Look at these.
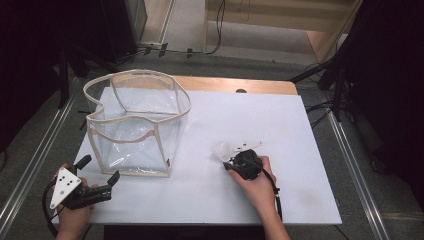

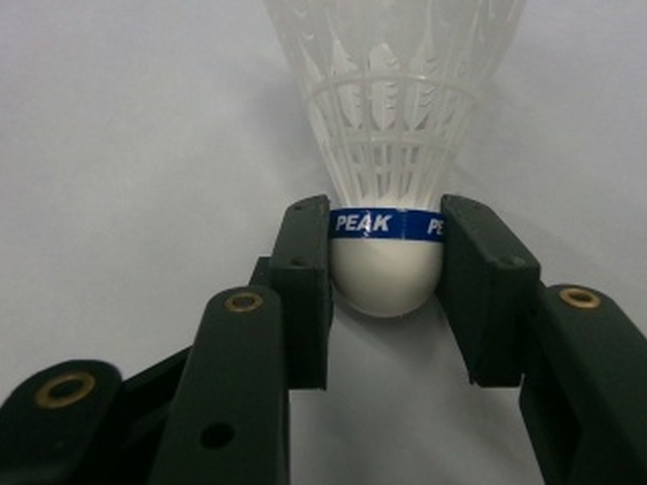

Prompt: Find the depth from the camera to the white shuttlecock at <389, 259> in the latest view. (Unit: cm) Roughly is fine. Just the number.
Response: 8

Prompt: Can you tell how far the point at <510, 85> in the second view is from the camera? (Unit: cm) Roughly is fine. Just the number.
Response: 12

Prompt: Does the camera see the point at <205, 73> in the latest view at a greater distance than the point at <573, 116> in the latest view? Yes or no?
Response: yes

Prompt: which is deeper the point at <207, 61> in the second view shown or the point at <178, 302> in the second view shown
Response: point at <207, 61> in the second view shown

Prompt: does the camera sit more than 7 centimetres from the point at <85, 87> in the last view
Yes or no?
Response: yes

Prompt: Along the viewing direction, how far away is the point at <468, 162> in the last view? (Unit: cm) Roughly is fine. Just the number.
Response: 12

